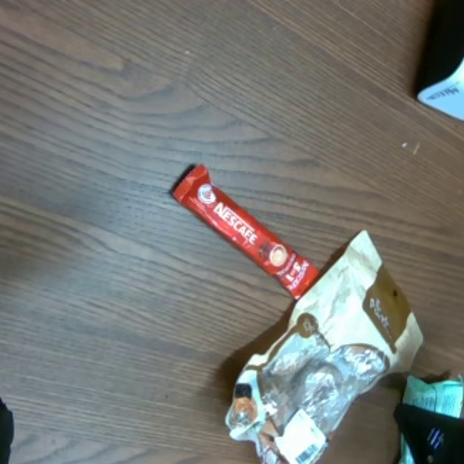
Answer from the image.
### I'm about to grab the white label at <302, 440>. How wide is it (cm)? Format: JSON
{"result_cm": 3.9}

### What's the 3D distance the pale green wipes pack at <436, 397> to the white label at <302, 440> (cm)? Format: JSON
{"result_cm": 17.2}

